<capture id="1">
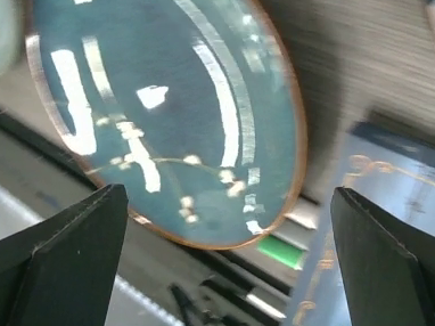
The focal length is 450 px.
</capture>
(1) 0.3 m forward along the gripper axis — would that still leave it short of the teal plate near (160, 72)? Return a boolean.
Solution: False
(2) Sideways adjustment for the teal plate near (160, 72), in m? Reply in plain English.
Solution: Laterally, the teal plate near (160, 72) lies away from the gripper tips by 0.046 m to the left.
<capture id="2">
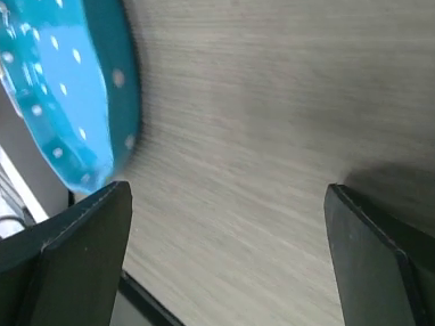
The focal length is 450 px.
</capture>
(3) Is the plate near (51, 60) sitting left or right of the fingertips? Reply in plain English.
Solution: In the photo, the plate near (51, 60) is found to the left of the gripper.
